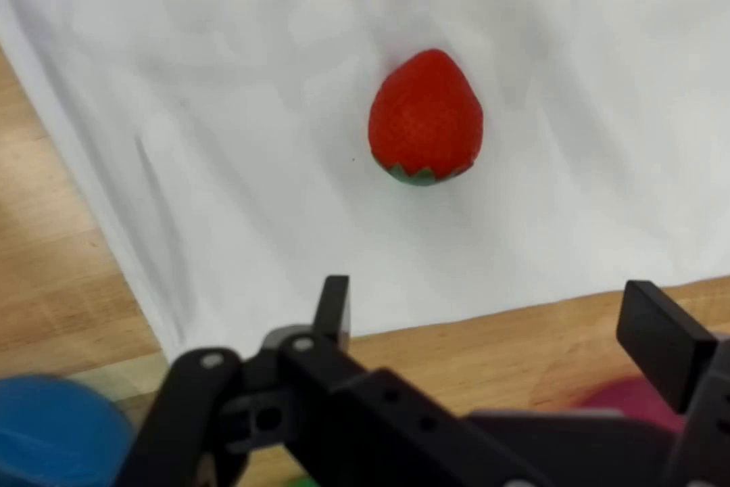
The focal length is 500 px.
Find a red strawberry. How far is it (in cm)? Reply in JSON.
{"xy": [426, 115], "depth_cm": 18.0}
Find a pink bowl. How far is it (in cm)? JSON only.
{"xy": [629, 399], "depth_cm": 29.7}
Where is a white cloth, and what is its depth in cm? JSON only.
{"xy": [235, 168], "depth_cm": 22.3}
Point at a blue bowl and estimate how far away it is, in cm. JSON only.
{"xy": [38, 433], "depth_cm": 25.3}
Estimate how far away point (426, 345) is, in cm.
28.5
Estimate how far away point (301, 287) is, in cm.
25.6
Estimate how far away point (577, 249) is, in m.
0.250
